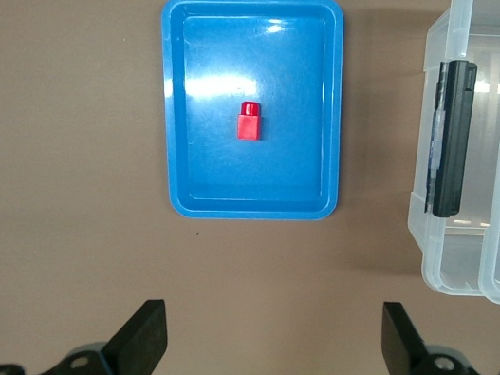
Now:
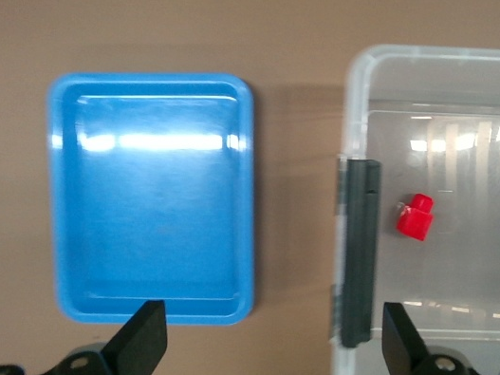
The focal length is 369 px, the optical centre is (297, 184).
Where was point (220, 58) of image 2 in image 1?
out of view
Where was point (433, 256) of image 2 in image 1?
[491, 166]
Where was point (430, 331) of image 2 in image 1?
[484, 231]
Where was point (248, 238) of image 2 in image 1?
[336, 145]
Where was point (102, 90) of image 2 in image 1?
[208, 11]
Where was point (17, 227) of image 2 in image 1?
[130, 136]
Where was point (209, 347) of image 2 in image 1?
[294, 242]
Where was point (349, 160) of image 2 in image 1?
[451, 62]
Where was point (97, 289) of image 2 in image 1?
[199, 190]
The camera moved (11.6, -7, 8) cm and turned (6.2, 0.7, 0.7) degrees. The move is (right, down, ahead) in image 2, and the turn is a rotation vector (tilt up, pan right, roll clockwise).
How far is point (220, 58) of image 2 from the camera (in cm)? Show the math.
In image 1: out of view, so can't triangulate
Estimated depth ≈ 49.2 cm
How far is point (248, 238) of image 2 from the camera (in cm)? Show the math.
In image 1: (336, 145)
Lens distortion: small
With the camera's turn undone = (336, 145) rotated by (-6.2, -0.7, -0.7) degrees = (331, 185)
Disparity in x = 331 - 248 = 83 px
Pixels from centre = 331 - 297 = 34 px
Depth = (focal length × move right - pixels from centre × move ahead) / disparity = (369 × 11.6 - 34 × 8) / 83 = (4280.4 - 272) / 83 = 4008.4 / 83 = 48.3 cm
